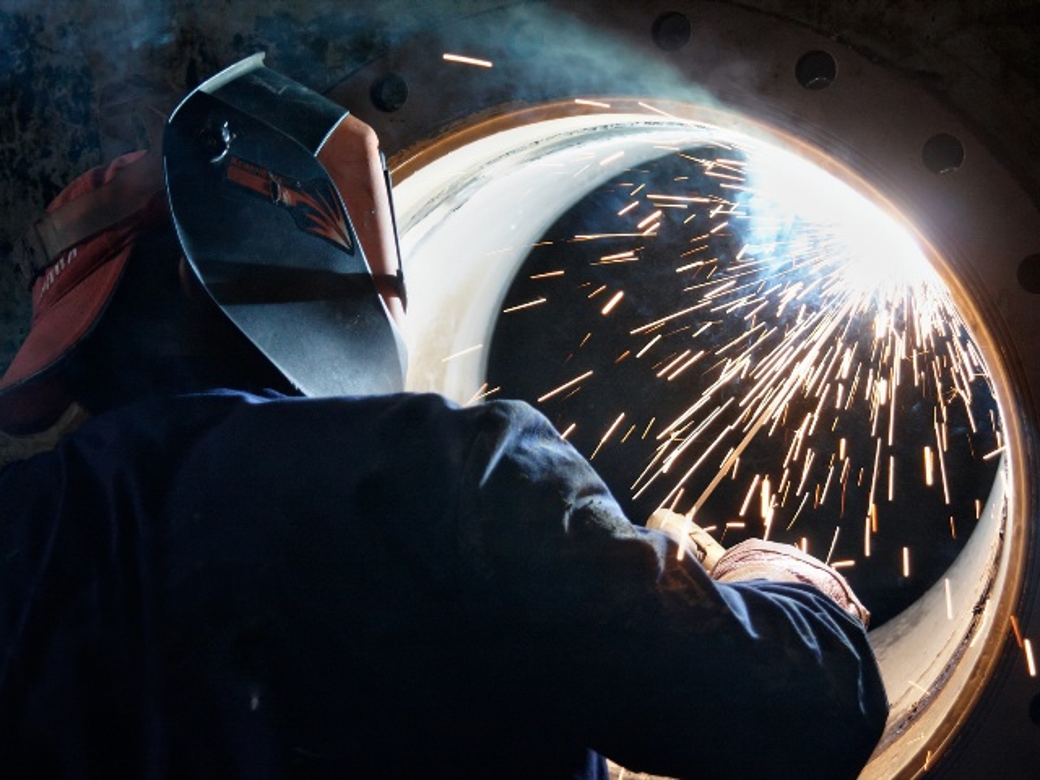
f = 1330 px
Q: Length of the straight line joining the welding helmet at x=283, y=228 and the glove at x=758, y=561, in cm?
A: 57.0 cm
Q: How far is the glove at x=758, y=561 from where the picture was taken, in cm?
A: 133.3 cm
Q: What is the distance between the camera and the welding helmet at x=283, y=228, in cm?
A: 115.9 cm
